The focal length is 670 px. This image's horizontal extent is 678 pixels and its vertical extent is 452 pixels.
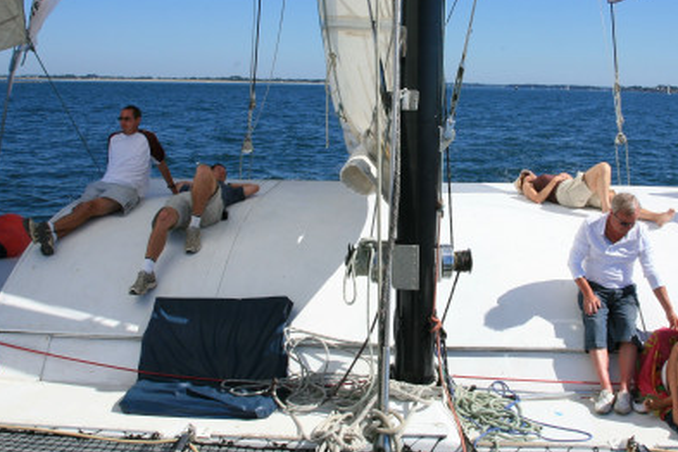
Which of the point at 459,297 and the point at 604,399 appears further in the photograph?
the point at 459,297

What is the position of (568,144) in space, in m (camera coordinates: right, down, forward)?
(9.31, -3.32, 26.06)

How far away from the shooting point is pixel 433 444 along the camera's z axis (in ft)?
10.7

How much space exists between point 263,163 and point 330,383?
1406cm

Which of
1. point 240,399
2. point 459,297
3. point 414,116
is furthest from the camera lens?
point 459,297

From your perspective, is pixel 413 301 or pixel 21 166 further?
pixel 21 166

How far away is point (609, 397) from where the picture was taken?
3752 mm

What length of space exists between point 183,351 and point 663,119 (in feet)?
177

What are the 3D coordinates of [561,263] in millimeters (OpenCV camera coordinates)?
(1650, 273, 4832)

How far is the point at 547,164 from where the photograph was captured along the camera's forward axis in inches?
760

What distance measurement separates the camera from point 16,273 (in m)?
5.01

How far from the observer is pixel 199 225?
499cm

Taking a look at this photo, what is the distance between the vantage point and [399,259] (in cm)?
332

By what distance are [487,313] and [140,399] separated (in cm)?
221

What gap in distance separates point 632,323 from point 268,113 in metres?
46.2

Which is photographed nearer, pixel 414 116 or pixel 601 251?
pixel 414 116

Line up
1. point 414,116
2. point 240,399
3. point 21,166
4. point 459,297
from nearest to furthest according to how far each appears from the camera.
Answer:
point 414,116 < point 240,399 < point 459,297 < point 21,166

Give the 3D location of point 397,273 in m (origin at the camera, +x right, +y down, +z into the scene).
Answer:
(0.30, 0.23, 3.35)

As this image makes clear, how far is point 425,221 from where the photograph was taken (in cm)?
329

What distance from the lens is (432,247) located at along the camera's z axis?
333 centimetres

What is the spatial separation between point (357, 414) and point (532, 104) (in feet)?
237

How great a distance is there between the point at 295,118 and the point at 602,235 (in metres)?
37.3

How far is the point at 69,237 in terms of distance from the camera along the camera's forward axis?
5218 millimetres
